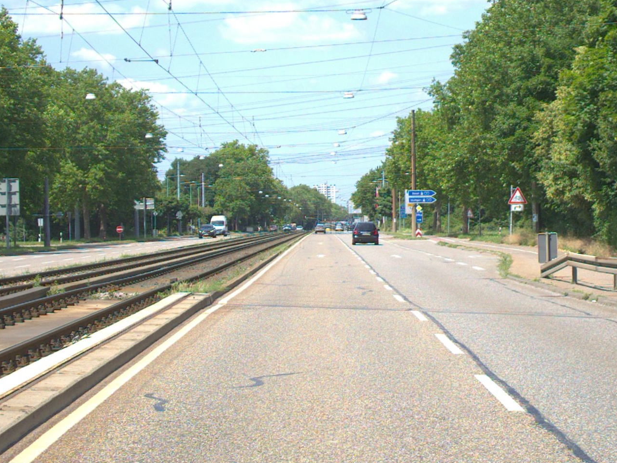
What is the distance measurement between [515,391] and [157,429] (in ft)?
12.4

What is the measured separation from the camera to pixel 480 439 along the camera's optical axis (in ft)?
36.0

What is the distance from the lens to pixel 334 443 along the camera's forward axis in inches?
426

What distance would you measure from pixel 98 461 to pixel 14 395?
102 inches

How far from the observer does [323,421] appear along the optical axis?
11.9m

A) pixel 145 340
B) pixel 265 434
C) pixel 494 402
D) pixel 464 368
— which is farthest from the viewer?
pixel 145 340

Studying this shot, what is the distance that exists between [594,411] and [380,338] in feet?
24.0

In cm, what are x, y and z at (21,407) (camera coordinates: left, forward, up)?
(201, 1165, -122)

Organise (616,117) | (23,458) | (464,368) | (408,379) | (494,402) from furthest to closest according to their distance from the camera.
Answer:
(616,117), (464,368), (408,379), (494,402), (23,458)

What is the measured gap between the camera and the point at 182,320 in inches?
851

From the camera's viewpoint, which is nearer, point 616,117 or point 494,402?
point 494,402

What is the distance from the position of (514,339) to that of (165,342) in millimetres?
4176

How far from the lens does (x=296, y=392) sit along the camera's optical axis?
13.9 metres

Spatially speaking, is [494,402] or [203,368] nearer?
[494,402]

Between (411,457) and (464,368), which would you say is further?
(464,368)

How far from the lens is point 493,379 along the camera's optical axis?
1506cm

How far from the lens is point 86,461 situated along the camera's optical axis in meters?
10.1

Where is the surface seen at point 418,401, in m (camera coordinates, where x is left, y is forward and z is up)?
(-0.88, 13.26, -1.36)

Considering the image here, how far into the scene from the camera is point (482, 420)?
474 inches

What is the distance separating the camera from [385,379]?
1500 cm

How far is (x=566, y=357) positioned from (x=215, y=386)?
185 inches

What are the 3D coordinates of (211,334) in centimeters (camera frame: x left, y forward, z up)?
(118, 2015, -124)

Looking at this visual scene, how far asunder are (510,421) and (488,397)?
61.3 inches
